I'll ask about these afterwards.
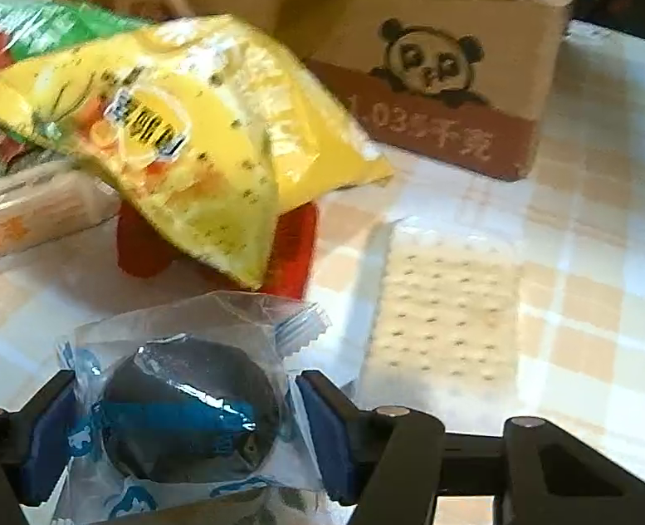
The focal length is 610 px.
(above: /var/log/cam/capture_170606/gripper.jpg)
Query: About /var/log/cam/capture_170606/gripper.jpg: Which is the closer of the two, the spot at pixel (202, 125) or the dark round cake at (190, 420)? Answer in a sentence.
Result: The dark round cake at (190, 420) is closer to the camera.
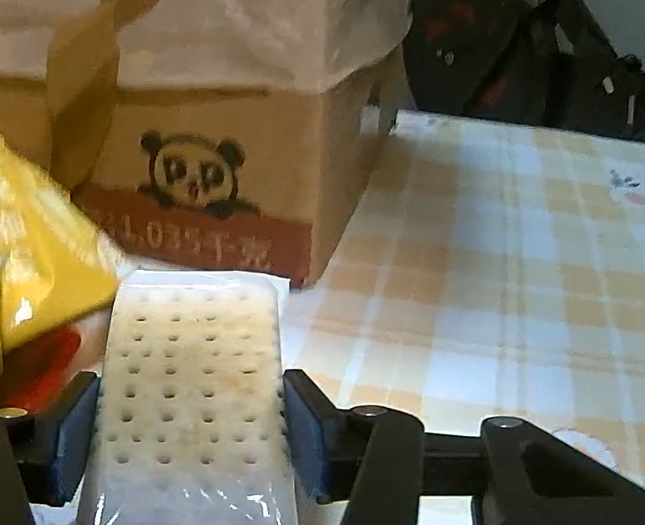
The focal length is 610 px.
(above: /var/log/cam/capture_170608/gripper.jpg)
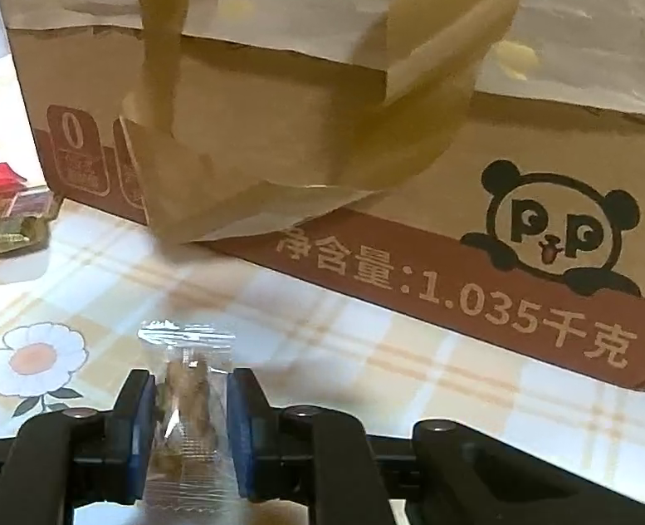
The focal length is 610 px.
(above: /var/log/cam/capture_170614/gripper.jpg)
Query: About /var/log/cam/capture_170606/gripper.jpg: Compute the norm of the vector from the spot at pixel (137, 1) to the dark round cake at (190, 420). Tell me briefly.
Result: Approximately 10.6 inches.
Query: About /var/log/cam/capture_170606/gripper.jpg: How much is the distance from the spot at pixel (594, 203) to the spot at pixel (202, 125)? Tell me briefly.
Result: Around 7.3 inches.
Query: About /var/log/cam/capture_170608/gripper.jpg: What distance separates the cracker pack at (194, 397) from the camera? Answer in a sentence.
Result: It's 5.0 inches away.
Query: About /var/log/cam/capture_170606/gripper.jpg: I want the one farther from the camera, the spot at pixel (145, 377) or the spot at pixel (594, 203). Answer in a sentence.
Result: My answer is the spot at pixel (594, 203).
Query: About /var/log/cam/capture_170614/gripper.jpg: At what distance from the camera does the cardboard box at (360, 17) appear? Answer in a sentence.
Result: That's 6.2 inches.
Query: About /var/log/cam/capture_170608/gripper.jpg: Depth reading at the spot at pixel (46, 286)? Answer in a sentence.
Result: It's roughly 7.8 inches from the lens.
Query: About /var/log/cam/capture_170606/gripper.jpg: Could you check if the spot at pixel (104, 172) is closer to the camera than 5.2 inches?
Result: no
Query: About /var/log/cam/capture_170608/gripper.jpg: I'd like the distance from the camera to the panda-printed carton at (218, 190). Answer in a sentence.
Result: I'd say 9.7 inches.
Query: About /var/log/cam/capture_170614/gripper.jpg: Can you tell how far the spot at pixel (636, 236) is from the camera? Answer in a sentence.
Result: It's 6.1 inches away.
